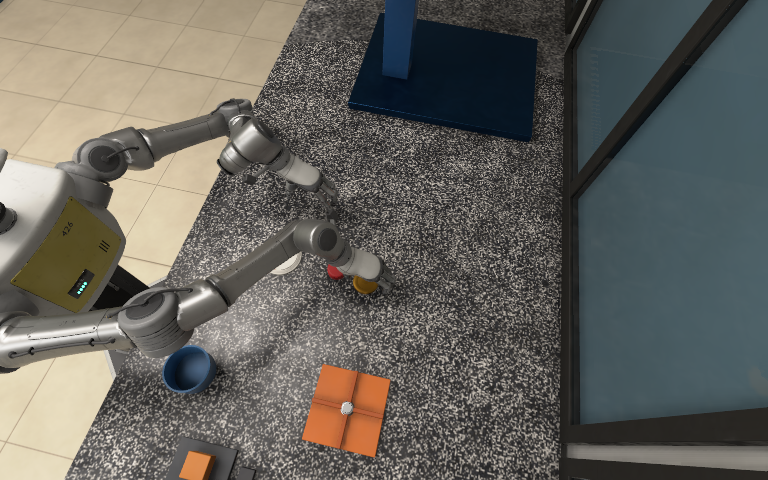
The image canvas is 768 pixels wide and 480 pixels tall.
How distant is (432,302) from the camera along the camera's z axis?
3.496 ft

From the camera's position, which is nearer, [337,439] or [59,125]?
[337,439]

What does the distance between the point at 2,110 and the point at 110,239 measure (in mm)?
2381

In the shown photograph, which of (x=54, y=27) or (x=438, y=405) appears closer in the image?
(x=438, y=405)

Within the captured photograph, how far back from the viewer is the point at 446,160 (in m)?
1.286

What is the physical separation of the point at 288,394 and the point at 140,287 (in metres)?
0.894

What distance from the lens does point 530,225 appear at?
1.186m

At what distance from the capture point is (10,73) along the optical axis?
8.703ft

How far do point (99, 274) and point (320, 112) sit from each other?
0.808 meters

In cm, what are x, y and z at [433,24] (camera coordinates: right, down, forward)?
(19.2, -83.5, 154.3)

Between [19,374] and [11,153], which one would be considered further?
[11,153]

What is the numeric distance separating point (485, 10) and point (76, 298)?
173.9cm

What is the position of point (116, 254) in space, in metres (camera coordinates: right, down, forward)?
(-0.716, 0.039, 1.066)

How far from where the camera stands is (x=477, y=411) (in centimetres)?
94.6

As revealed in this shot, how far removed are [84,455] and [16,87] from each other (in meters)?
2.853

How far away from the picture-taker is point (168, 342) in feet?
2.381

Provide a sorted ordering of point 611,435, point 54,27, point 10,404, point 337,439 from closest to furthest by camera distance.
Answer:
point 611,435 → point 337,439 → point 10,404 → point 54,27

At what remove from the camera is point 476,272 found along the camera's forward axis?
1.110 metres

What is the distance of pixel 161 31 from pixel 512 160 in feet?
9.444

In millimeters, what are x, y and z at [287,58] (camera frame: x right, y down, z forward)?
(-358, -674, 1478)

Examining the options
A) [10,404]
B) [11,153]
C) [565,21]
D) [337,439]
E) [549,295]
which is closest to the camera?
[337,439]

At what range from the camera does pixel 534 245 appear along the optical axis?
115.5cm

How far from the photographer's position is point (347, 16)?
1602 mm
